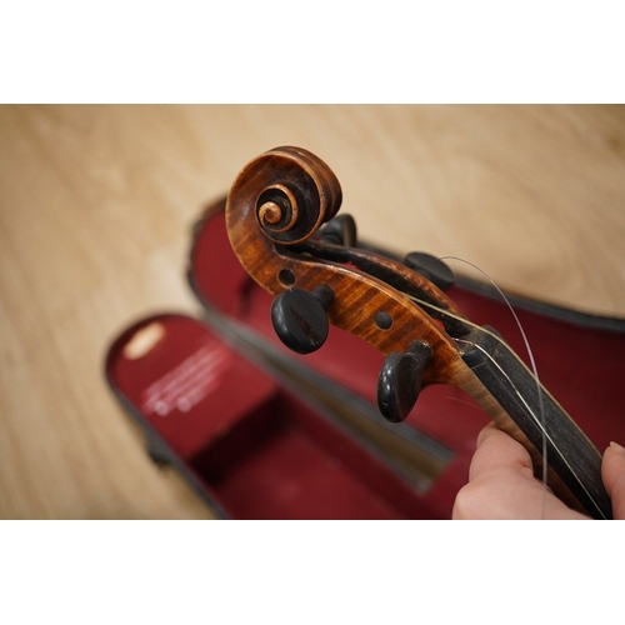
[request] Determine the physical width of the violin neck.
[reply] roughly 22 millimetres
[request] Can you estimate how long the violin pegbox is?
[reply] roughly 112 millimetres
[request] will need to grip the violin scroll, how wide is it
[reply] roughly 38 millimetres
